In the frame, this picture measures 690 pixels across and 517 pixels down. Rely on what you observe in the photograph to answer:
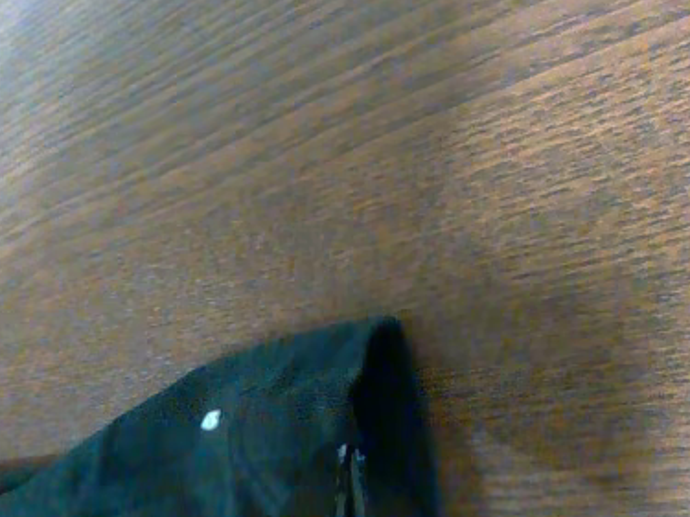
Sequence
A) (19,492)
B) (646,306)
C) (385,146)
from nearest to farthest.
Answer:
(646,306), (385,146), (19,492)

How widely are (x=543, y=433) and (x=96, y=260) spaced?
0.389ft

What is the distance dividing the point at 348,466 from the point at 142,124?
10.8 centimetres

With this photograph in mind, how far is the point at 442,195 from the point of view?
0.111m

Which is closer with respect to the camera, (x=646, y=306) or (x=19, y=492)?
(x=646, y=306)

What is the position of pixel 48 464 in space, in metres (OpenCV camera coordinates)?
(-0.080, 0.056, 0.161)

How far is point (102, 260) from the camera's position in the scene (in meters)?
0.157

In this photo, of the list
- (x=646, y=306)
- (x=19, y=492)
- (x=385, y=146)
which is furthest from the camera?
(x=19, y=492)

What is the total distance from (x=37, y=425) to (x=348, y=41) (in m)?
0.133

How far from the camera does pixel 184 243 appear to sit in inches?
5.61

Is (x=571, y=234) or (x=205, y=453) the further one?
(x=205, y=453)

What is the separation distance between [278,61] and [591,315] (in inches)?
3.31

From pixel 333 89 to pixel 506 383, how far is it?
6.8cm

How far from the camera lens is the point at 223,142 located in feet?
0.455

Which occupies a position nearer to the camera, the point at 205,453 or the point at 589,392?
the point at 589,392

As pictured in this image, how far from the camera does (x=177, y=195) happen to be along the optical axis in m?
0.145

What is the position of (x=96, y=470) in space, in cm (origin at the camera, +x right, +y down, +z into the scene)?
(-6.1, 5.2, 14.7)

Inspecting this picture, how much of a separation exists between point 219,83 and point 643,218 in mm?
96

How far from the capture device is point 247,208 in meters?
0.133

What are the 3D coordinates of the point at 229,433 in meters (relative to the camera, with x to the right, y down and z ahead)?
(-0.025, 0.037, 0.128)

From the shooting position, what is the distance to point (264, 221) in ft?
0.430

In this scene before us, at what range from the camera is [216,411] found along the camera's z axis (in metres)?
0.130

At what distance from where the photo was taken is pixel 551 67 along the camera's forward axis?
0.335ft
